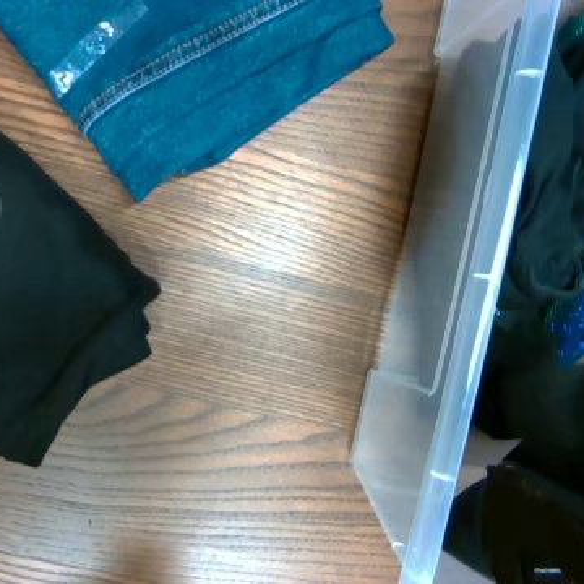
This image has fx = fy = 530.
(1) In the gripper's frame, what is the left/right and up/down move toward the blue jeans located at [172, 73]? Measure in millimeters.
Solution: In gripper coordinates, pointing the fingers straight at the blue jeans located at [172, 73] calls for a shift of 34 millimeters to the left and 54 millimeters up.
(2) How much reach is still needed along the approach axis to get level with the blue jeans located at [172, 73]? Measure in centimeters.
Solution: The approach-axis offset between the TCP and the blue jeans located at [172, 73] is 22.8 centimeters.
